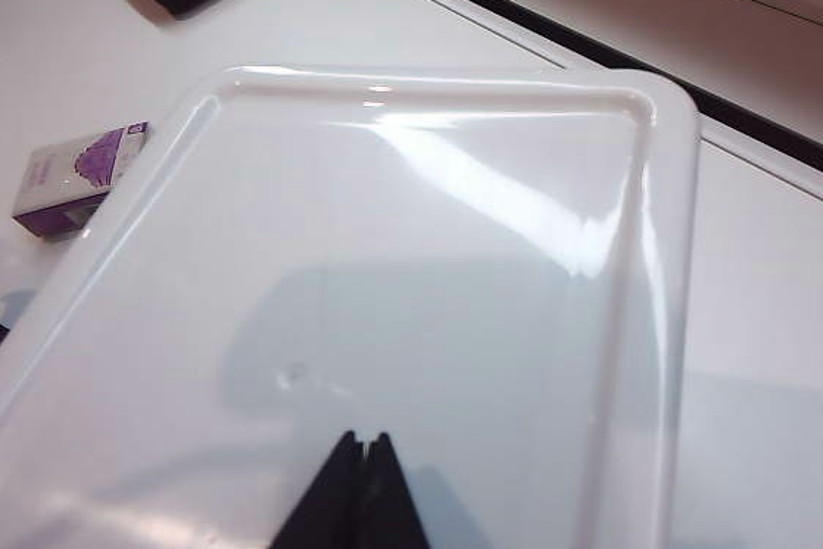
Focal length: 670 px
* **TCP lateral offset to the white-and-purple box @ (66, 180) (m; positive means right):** -0.206
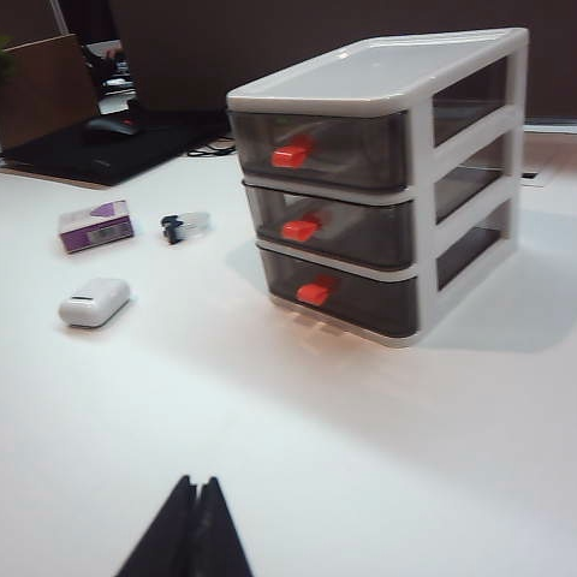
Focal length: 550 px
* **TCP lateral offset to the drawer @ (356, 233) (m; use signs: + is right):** +0.067
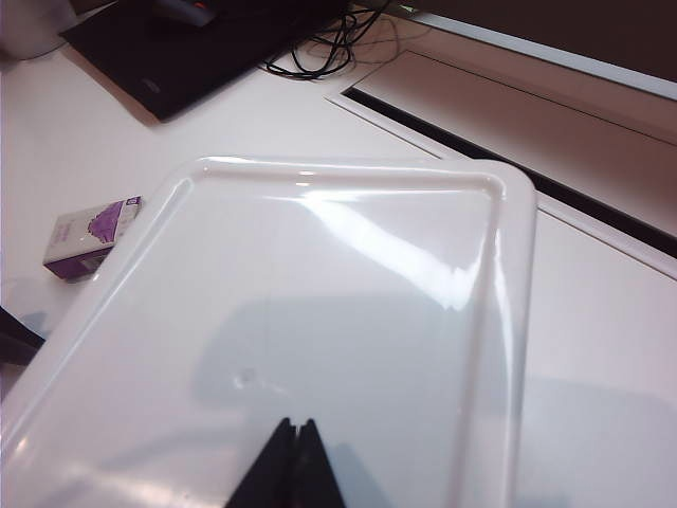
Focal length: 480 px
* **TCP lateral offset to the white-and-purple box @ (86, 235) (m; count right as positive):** -0.203
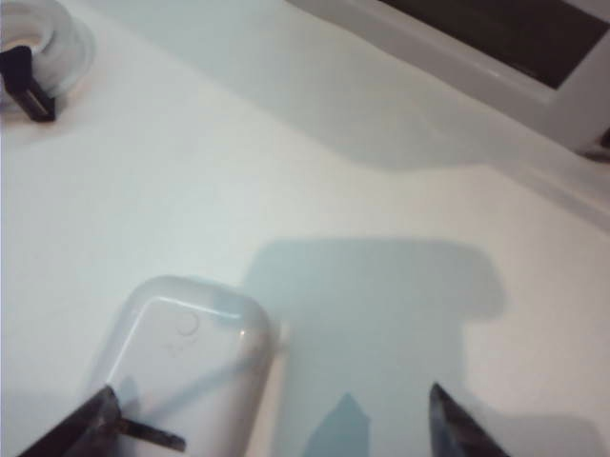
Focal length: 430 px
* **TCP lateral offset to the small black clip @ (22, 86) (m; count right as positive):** -0.088
